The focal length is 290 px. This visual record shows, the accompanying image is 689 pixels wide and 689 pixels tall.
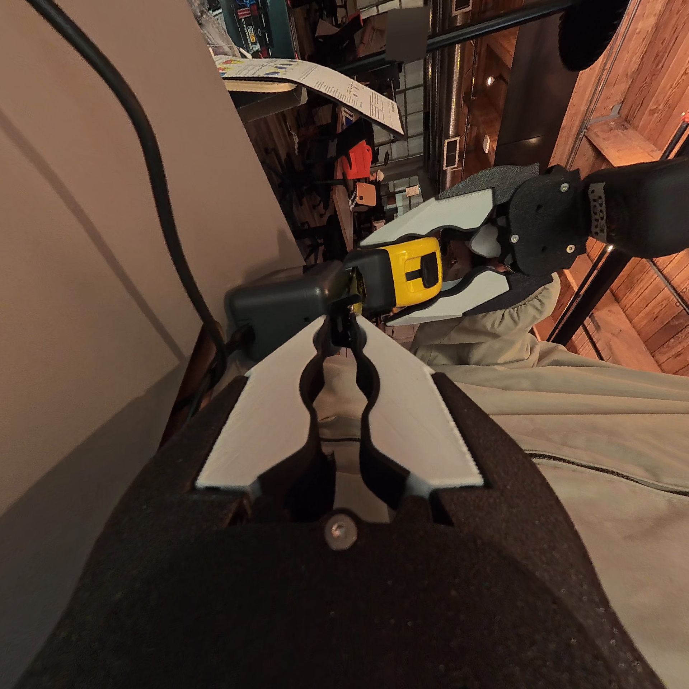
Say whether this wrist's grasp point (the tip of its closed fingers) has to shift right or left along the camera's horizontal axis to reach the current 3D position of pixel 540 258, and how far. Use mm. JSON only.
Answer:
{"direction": "right", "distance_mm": 151}

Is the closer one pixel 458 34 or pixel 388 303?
pixel 388 303

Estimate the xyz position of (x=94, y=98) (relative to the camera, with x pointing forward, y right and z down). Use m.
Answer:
(0.103, -0.089, -0.088)

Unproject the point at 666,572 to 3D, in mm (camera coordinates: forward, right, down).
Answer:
(182, 202, 143)

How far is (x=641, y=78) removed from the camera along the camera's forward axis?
2.606 meters

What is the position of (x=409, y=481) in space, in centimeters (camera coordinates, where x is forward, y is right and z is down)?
(6.6, 1.5, 3.1)

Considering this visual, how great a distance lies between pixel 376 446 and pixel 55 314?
99mm

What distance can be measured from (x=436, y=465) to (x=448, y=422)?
0.014 meters

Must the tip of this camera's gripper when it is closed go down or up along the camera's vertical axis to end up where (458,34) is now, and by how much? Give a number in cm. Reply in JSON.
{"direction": "up", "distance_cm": 114.7}

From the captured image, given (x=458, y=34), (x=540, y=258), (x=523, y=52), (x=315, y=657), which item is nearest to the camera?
(x=315, y=657)

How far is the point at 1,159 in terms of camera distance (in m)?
0.076

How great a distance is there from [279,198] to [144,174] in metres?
3.333

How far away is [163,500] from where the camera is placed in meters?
0.060

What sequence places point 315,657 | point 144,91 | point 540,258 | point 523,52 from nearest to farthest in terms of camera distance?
point 315,657 → point 144,91 → point 540,258 → point 523,52

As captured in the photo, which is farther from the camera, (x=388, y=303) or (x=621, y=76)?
(x=621, y=76)

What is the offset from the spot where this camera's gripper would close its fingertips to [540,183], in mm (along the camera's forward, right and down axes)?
(53, 139, -100)

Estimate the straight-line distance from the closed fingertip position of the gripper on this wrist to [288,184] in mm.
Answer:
3247

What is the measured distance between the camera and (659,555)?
18.9cm

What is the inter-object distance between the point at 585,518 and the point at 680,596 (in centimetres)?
5.1

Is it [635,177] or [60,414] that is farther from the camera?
[635,177]

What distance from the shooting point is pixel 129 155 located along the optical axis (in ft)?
0.374

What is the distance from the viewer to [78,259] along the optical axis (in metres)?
0.092

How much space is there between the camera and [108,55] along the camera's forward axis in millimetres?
110

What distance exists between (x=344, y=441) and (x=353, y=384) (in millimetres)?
97

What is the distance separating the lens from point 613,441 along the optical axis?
10.34 inches

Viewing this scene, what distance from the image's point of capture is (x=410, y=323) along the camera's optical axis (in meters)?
0.254

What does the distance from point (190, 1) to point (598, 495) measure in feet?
4.004
